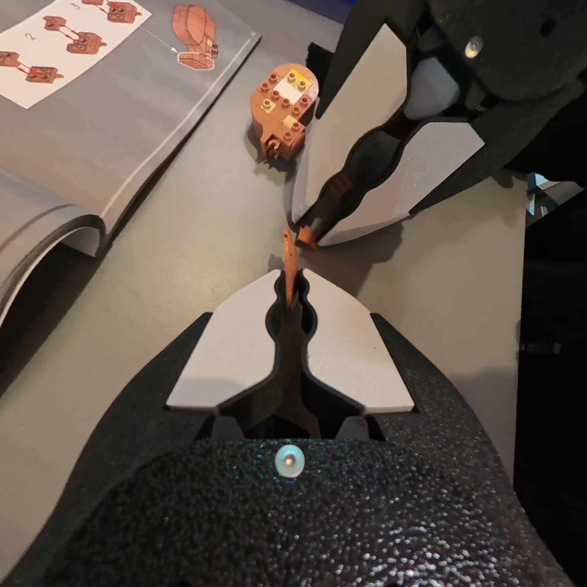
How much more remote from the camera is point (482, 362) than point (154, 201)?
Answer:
63 mm
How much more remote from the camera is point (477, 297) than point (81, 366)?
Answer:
101 mm
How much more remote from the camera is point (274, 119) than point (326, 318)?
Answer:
59 mm
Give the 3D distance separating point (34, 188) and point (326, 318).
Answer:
123 mm
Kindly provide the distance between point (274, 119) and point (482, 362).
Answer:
235 mm
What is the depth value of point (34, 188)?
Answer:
95 mm
